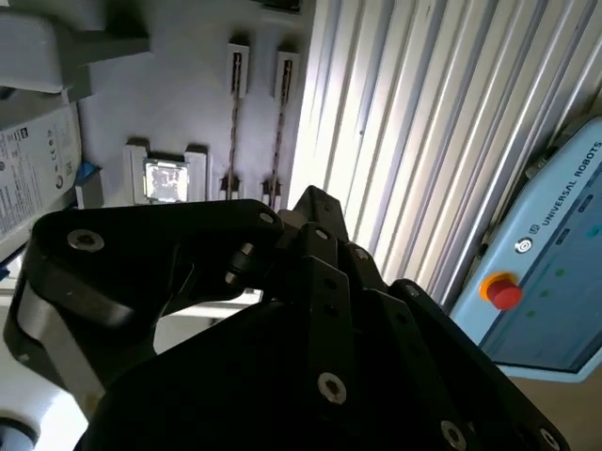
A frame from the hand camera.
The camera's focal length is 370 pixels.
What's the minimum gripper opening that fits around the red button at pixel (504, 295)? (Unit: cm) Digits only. 2.9
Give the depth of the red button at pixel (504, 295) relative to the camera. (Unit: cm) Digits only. 34.9
